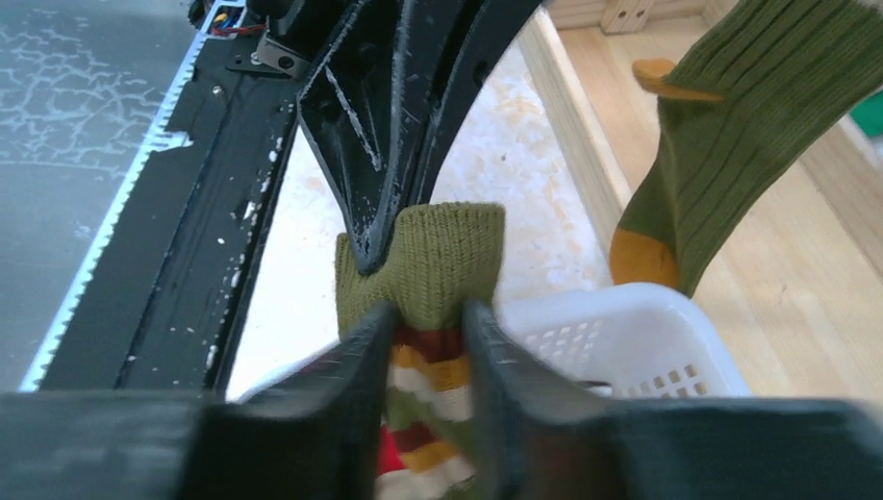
**Question:** so is the olive sock at x=783, y=67 left of the tool tip or what
Return a boolean.
**Answer:** false

**Question:** The white slotted basket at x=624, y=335, left or right of the fingertips, and how much?
**Answer:** right: 11.5 centimeters

**Question:** Determine if the end effector, advanced 6 centimeters along its pointing direction, would still be short of the olive sock at x=783, y=67. Return a boolean.
**Answer:** true

**Question:** From the camera, how far is the white slotted basket?
**Answer:** 27.2 centimeters

